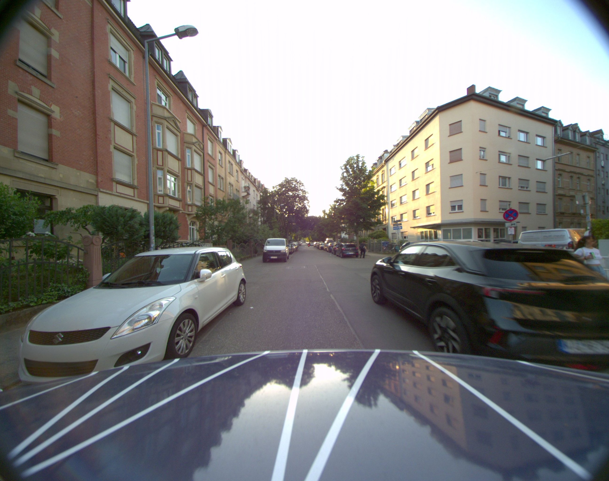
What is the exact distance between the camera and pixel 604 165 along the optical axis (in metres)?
33.3

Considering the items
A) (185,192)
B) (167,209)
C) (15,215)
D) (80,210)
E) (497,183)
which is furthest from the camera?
(497,183)

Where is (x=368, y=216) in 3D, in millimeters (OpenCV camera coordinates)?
(6215, -2564, 21014)

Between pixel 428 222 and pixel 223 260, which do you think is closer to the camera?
pixel 223 260

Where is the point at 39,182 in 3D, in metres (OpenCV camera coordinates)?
(-11.32, -2.56, 9.10)

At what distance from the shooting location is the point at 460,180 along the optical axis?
75.8 feet

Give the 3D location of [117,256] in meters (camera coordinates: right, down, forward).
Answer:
(-5.64, 0.40, 6.40)

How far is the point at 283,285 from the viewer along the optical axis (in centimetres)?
815

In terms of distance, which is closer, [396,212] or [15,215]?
[15,215]

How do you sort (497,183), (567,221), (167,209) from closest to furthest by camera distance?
(167,209) < (497,183) < (567,221)

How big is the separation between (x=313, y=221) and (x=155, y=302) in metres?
38.5

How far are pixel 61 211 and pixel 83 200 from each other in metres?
1.23

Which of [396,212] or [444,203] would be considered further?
[396,212]

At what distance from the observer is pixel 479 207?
889 inches

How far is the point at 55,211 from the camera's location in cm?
974

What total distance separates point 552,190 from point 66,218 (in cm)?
4626

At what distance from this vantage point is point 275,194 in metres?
41.0

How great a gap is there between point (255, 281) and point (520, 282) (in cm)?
856

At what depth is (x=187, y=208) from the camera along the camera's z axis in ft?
67.6

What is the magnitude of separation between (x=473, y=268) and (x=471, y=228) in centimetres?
2546

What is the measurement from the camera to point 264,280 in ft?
31.0

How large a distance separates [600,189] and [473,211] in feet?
98.7

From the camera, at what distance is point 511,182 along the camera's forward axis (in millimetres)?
24682
